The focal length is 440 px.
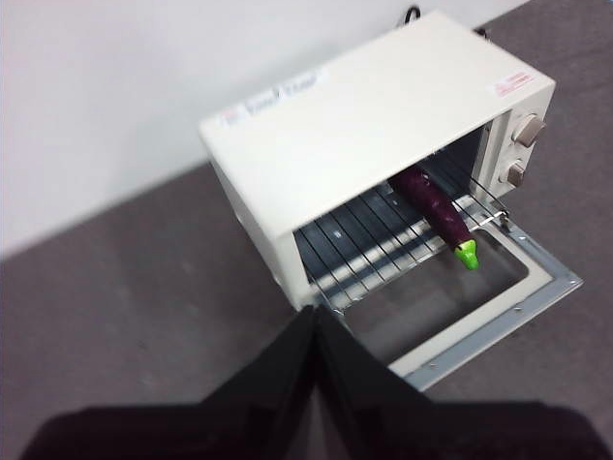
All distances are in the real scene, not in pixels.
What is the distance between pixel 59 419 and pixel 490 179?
1.913 ft

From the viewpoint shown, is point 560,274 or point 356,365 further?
point 560,274

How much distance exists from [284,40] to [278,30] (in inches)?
0.76

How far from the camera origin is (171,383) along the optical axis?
0.564m

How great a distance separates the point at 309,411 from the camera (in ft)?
0.360

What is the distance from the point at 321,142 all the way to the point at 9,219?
53.4 centimetres

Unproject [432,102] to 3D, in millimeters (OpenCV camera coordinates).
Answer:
(139, -142, 486)

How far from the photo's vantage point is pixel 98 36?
0.584m

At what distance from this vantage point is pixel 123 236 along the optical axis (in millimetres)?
713

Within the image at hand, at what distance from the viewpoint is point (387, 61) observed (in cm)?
54.0

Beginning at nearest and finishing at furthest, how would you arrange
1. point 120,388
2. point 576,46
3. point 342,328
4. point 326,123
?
point 342,328
point 326,123
point 120,388
point 576,46

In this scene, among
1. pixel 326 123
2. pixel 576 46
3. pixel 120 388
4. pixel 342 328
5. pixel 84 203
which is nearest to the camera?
pixel 342 328

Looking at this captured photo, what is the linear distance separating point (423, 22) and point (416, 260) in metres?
0.312

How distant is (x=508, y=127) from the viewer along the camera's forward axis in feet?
1.603

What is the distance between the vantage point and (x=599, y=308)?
533 millimetres

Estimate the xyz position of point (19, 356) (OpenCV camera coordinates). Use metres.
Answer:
(-0.394, 0.175, 0.613)

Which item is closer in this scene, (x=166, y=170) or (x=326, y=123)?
(x=326, y=123)

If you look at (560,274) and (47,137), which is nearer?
(560,274)

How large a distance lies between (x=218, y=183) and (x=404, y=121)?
1.242 ft

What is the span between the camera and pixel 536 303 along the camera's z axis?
0.501 meters

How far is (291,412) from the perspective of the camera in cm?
8.6

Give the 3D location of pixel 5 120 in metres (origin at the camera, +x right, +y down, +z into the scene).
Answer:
(-0.403, -0.147, 0.598)

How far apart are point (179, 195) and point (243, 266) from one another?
19.5 cm
